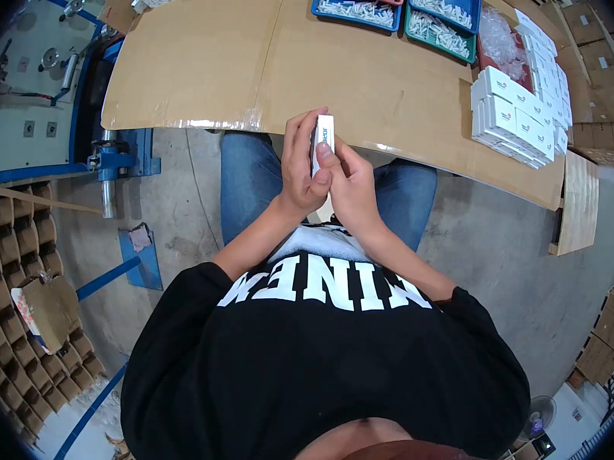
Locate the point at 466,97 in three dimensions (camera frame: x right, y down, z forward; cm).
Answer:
(46.2, -38.1, 48.5)

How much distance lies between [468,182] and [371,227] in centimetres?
133.7

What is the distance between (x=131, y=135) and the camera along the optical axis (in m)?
1.125

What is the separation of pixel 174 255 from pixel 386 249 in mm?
1430

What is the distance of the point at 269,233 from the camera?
0.356 m

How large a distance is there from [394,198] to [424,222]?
106 millimetres

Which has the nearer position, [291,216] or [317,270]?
[317,270]

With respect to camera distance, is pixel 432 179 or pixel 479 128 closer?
pixel 479 128

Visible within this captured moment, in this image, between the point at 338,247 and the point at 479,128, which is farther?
the point at 479,128

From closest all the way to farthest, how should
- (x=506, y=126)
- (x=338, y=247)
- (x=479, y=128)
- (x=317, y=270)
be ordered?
(x=317, y=270) → (x=338, y=247) → (x=506, y=126) → (x=479, y=128)

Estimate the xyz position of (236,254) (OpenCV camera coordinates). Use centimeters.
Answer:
(-11.2, 4.0, 36.3)

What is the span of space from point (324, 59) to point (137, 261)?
167.2 centimetres

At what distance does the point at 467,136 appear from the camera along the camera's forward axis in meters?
0.511

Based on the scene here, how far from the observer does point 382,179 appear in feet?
2.248

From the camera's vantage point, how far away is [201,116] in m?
0.517

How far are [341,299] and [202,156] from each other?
4.204ft

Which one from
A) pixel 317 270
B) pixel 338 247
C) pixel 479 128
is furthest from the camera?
pixel 479 128

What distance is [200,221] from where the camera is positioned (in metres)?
1.308

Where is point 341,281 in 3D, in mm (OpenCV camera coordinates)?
(42, 63, 281)

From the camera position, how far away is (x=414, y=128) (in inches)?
20.35

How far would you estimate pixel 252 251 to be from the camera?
0.357 meters

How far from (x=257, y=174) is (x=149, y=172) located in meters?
1.163

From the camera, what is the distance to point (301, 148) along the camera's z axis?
0.280 meters
